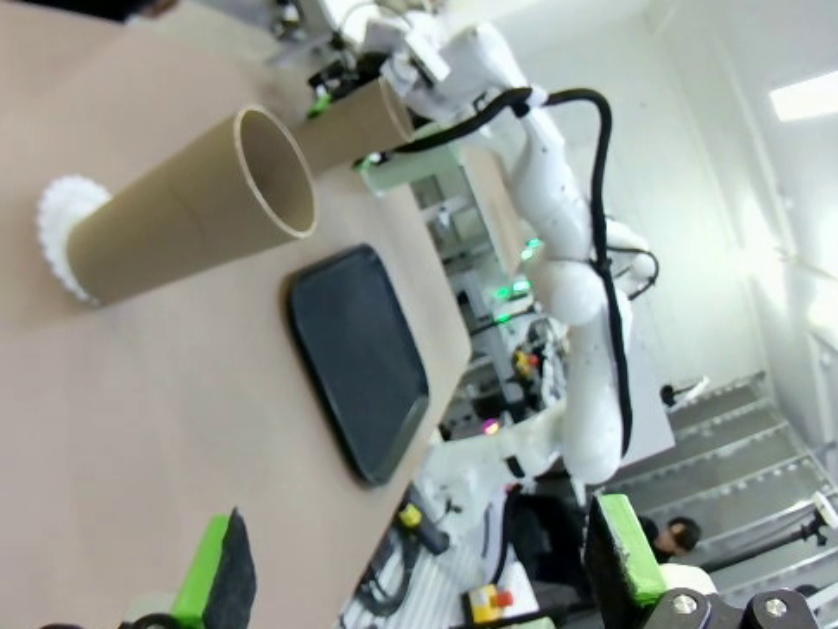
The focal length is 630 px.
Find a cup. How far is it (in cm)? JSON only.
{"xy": [232, 196], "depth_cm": 33.7}
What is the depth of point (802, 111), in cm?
295.1
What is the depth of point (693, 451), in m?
4.813
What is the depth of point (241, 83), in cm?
74.4
